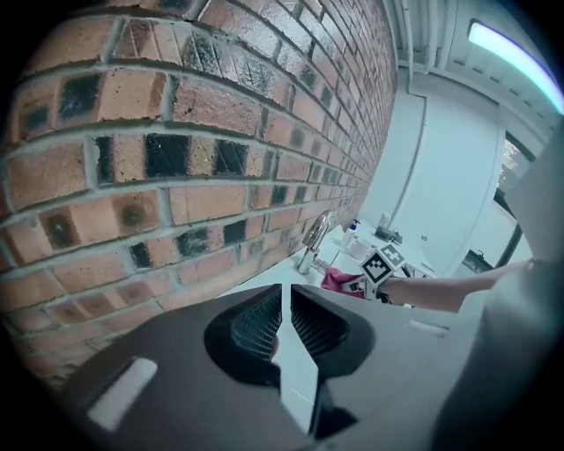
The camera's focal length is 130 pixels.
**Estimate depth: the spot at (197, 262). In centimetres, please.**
That's 18.8 cm.

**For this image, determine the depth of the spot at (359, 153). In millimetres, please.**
Roughly 557 mm from the viewpoint.

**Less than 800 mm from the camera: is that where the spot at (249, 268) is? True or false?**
True.

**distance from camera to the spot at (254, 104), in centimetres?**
It's roughly 13.8 cm from the lens.

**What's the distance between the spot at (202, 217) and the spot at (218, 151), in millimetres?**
Best guess: 89 mm.

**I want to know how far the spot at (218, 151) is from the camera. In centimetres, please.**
It's 14.0 cm away.

